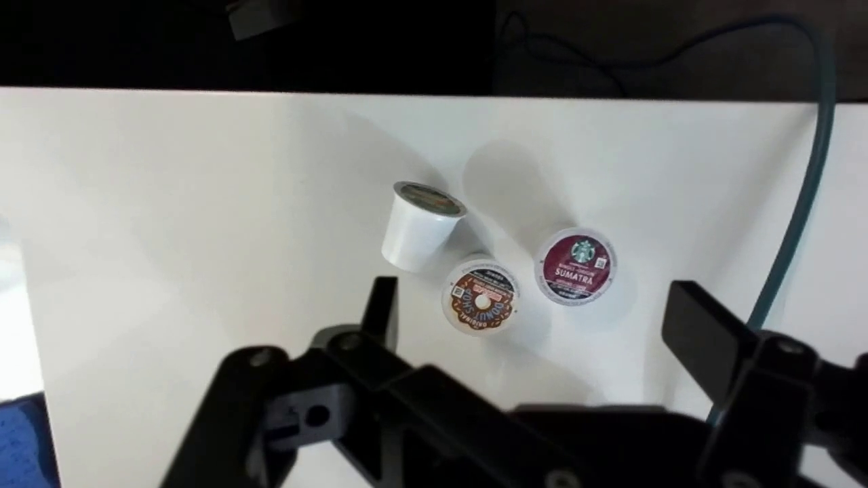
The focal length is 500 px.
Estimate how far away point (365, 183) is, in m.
0.347
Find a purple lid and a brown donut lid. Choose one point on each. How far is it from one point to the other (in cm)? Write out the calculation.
Purple lid: pixel (576, 267), depth ≈ 31.1 cm
Brown donut lid: pixel (481, 298), depth ≈ 31.7 cm
Gap in the image plane ≈ 6.2 cm
Depth gap = 31.7 − 31.1 = 0.6 cm
Total distance = √(gap in the image plane² + depth gap²) = √(6.2² + 0.6²) = 6.2 cm
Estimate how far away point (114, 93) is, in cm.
34.0
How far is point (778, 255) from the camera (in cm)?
34.3
